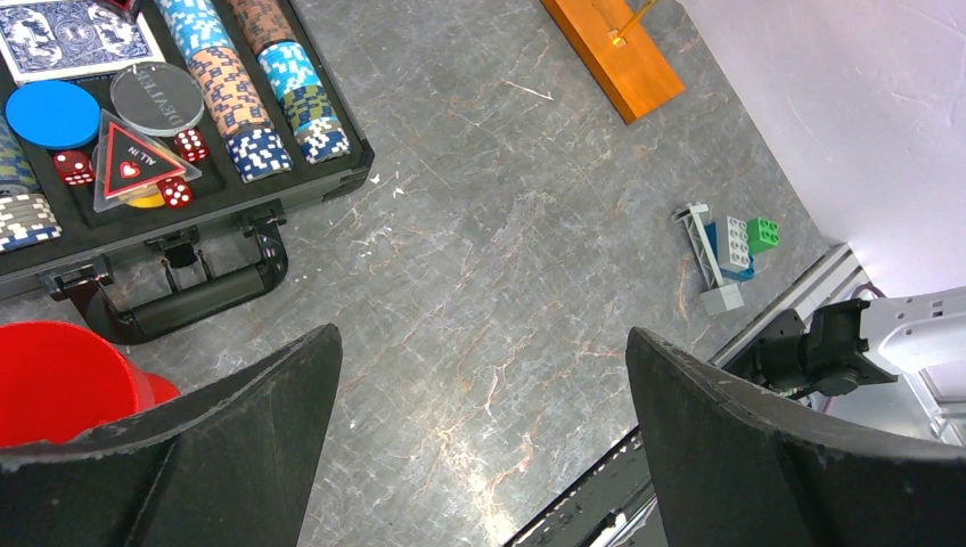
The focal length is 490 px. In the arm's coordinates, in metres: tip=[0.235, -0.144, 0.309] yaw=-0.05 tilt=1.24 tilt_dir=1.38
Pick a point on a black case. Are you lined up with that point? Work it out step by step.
Black case: pixel (115, 236)
Going straight down, the gripper lands at: (352, 404)
Error right in the image ≈ -0.173 m
Error up in the image ≈ 0.102 m
Image right, in the arm's axes = (cos(yaw), sin(yaw)) = (cos(-0.05), sin(-0.05)) = (0.999, -0.050)
Image up, in the arm's axes = (-sin(yaw), cos(yaw)) = (0.050, 0.999)
Move = error right × image right + error up × image up = -0.173 × (0.999, -0.050) + 0.102 × (0.050, 0.999) = (-0.168, 0.111) m
Target = tip + move = (0.235, -0.144) + (-0.168, 0.111) = (0.067, -0.033) m
Distance to move = √((-0.168)² + 0.111²) = 0.201 m
Lined up (within 0.02 m)? 0.201 ≥ 0.02, so no
